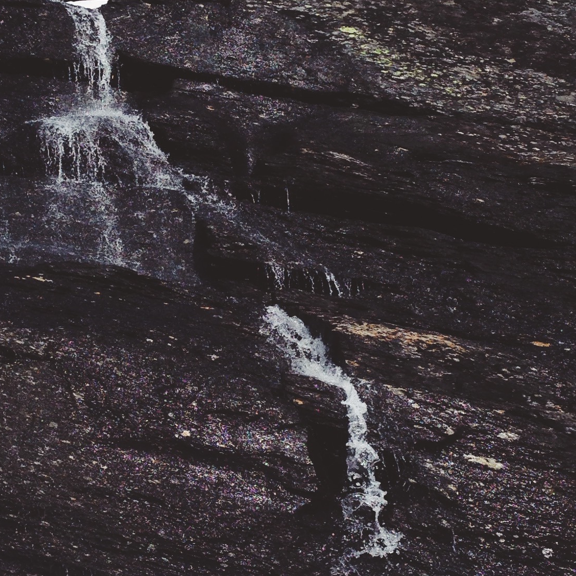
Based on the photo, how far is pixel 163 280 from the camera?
36.6 feet

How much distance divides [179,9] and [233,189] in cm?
433

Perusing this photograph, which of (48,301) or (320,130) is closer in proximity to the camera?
(48,301)

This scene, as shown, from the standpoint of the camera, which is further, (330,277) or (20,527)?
(330,277)

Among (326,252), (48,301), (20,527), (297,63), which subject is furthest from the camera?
(297,63)

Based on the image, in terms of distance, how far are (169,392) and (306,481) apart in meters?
1.89

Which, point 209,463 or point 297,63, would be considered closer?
point 209,463

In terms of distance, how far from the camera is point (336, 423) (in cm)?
966

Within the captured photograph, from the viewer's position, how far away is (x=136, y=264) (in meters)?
11.4

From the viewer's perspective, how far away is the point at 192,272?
1156 centimetres

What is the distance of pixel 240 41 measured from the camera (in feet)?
49.2

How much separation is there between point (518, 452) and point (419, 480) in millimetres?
1246

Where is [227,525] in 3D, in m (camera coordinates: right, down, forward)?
(-0.65, 2.56, 8.73)

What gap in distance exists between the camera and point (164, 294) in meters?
10.9

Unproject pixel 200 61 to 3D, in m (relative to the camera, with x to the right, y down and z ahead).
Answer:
(-1.51, -3.85, 14.52)

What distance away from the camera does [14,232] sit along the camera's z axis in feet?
38.3

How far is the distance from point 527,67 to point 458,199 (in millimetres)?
3449

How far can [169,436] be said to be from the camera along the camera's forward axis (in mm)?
9222

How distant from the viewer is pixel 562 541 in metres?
8.98

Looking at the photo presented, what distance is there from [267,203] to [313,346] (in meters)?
3.09

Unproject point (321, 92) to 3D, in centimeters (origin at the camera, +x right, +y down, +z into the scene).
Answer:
(54, -326, 1438)

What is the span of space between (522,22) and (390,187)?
16.3 ft

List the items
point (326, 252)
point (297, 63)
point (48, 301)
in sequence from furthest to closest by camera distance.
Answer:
point (297, 63) > point (326, 252) > point (48, 301)
